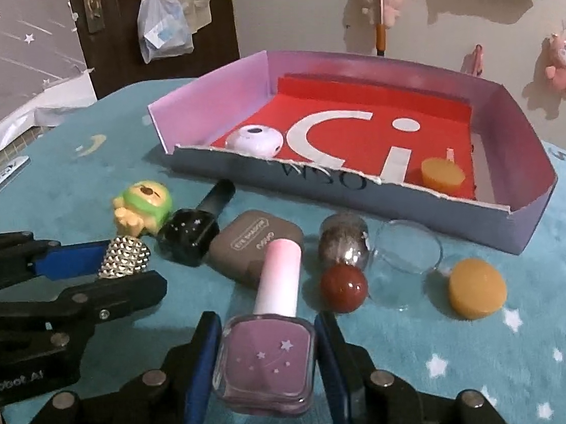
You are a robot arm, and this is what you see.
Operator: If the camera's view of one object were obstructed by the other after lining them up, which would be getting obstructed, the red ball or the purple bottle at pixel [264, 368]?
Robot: the red ball
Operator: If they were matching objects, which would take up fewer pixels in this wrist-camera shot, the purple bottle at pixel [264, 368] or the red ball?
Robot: the red ball
